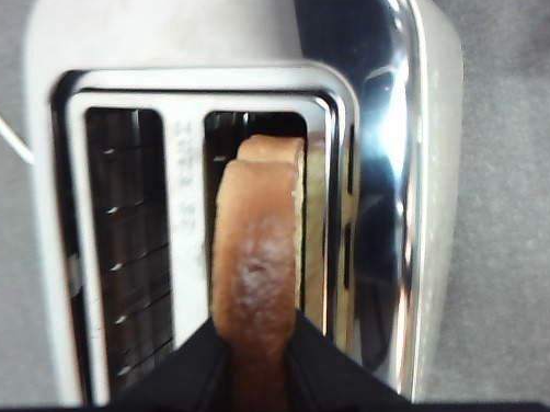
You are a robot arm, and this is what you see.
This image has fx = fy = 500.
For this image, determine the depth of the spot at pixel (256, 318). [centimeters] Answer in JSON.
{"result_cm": 9.5}

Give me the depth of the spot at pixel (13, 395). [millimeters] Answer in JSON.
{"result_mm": 554}

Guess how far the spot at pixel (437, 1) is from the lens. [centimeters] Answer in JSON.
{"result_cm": 29.2}

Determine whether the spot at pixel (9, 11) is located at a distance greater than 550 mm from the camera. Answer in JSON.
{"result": false}

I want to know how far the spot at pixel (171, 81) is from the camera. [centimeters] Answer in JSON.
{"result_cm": 16.5}

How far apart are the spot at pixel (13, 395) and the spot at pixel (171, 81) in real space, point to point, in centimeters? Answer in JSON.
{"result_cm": 53.2}

